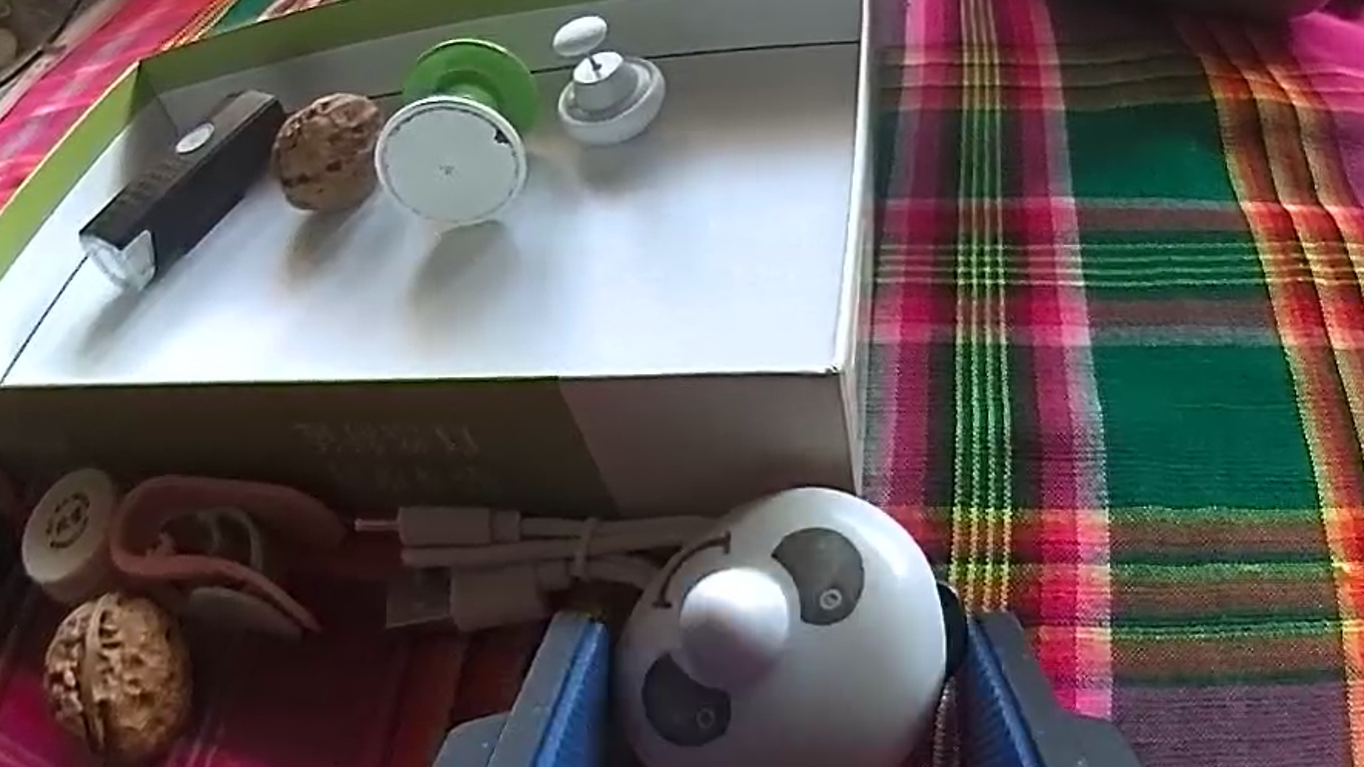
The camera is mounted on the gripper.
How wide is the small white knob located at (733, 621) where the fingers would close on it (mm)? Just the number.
13
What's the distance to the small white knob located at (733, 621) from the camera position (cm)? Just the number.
10.6
